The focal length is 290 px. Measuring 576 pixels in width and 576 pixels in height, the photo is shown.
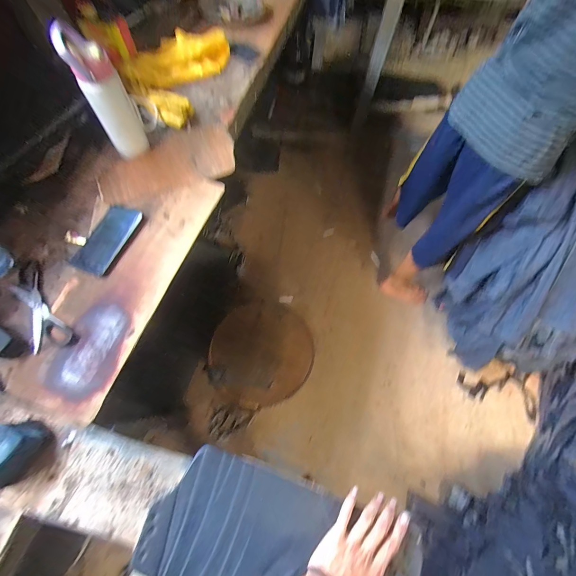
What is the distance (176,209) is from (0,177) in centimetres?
32.3

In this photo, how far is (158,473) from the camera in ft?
1.512

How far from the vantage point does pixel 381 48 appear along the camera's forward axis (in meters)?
1.372

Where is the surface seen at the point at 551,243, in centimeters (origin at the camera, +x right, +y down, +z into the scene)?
(78.4, -13.3, 87.2)

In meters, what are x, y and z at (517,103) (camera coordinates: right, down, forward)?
(0.570, -0.459, 0.728)

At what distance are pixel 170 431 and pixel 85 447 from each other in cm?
73.0

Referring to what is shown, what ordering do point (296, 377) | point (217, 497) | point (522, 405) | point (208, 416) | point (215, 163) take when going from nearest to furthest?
point (217, 497) < point (215, 163) < point (296, 377) < point (208, 416) < point (522, 405)

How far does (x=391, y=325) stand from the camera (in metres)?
1.386

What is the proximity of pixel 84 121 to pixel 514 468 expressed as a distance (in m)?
1.892

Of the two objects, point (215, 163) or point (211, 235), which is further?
point (211, 235)

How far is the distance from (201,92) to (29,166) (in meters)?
0.456

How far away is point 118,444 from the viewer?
0.469 meters

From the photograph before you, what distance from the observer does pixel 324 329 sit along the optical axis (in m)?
1.390

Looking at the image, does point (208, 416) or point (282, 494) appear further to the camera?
point (208, 416)

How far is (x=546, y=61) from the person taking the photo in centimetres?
66.1

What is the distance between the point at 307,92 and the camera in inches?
77.84

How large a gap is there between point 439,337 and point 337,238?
700mm

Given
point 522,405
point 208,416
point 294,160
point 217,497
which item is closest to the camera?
point 217,497

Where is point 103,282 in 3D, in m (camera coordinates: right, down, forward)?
(-0.357, -0.011, 0.568)

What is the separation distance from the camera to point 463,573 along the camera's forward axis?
3.254ft

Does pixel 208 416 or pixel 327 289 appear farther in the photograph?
pixel 327 289

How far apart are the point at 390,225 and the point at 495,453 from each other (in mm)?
1117

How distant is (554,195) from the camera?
2.718 feet
